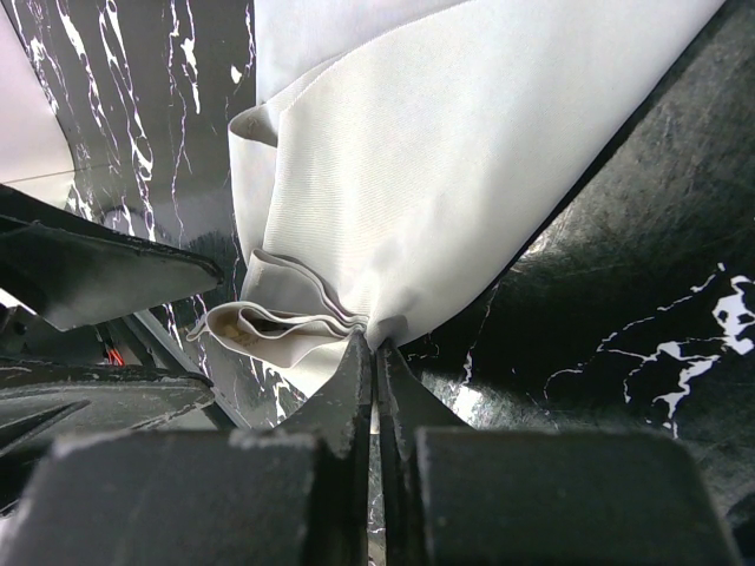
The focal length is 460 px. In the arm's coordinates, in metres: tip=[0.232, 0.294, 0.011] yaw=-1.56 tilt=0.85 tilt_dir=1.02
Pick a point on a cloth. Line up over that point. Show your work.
Cloth: pixel (402, 159)
Spot straight below the gripper: (385, 343)
Offset right in the image ≈ 0.014 m
Offset up in the image ≈ 0.062 m
Image right, in the arm's axes = (cos(yaw), sin(yaw)) = (cos(-1.56), sin(-1.56)) = (0.011, -1.000)
Image up, in the arm's axes = (-sin(yaw), cos(yaw)) = (1.000, 0.011)
Move = offset right · image right + offset up · image up = 0.014 · (0.011, -1.000) + 0.062 · (1.000, 0.011) = (0.062, -0.013) m
Goal = tip + move = (0.232, 0.294) + (0.062, -0.013) = (0.294, 0.281) m
Distance to move = √(0.062² + (-0.013)²) = 0.063 m
Lined up already (within 0.02 m)? 0.063 ≥ 0.02, so no
